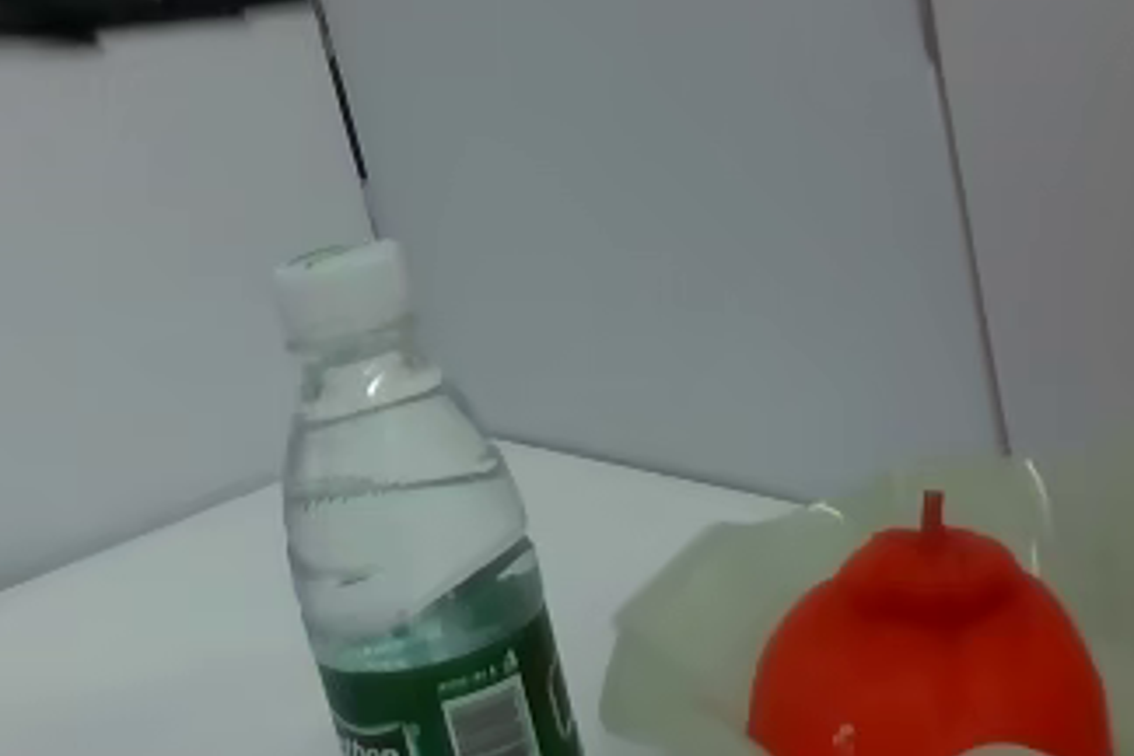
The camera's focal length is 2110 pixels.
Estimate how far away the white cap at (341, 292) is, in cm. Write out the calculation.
Physical span ≈ 3.2 cm
Edge pixels: (278, 307), (408, 277)
Span in the image = sqrt((408 - 278)^2 + (307 - 277)^2) = 133 px
Distance from the camera = focal length * physical span / span in the image = 2110 * 3.2 / 133 = 50.8 cm
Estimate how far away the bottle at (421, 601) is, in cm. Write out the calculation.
Physical span ≈ 5.8 cm
Edge pixels: (310, 629), (537, 572)
Span in the image = sqrt((537 - 310)^2 + (629 - 572)^2) = 234 px
Distance from the camera = focal length * physical span / span in the image = 2110 * 5.8 / 234 = 52.3 cm
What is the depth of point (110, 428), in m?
0.985
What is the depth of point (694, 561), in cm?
60.7
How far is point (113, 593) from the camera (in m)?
0.912
